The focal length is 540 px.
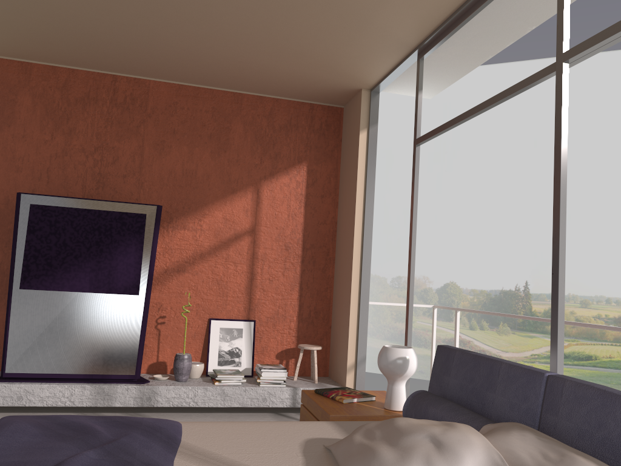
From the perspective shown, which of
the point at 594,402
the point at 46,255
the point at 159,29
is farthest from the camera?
the point at 46,255

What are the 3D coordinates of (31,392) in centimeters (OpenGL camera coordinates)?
(-227, -129, -437)

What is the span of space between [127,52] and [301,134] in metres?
1.87

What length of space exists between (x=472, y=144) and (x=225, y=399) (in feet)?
62.3

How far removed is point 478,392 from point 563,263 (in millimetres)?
756

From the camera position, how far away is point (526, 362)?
19.9 meters

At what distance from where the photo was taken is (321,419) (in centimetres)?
289

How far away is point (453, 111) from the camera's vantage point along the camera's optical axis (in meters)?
22.0

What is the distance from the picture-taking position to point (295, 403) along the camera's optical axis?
4.90 meters

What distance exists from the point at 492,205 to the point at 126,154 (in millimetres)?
18072

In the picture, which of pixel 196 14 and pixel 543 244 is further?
pixel 543 244

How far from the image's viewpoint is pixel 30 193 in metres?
4.66

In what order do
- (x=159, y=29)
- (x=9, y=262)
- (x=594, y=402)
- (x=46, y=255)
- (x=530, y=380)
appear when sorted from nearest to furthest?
(x=594, y=402), (x=530, y=380), (x=159, y=29), (x=46, y=255), (x=9, y=262)

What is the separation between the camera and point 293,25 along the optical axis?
13.4 feet

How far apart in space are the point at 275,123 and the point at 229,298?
188 centimetres

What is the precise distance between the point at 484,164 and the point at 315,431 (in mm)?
20396

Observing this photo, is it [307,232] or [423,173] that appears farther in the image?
[423,173]

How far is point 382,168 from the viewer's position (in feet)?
75.6

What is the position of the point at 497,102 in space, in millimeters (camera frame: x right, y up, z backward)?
(1120, 782, -3218)

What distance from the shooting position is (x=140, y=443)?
2004 mm

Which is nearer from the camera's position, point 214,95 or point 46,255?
point 46,255

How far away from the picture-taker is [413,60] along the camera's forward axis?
177 inches

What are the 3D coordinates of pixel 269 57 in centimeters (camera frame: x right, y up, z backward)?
(-36, 153, -468)
